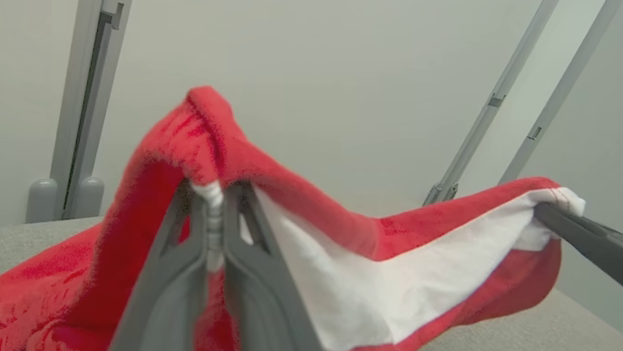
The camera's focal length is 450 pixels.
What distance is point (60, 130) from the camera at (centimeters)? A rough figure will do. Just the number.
55
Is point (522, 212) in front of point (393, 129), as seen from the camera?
yep
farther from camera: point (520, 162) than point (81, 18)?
yep
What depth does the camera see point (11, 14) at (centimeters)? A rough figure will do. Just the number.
44
